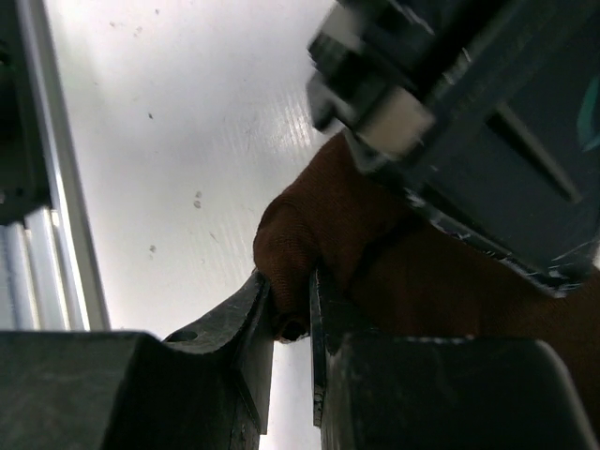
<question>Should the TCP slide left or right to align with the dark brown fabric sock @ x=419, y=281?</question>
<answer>right</answer>
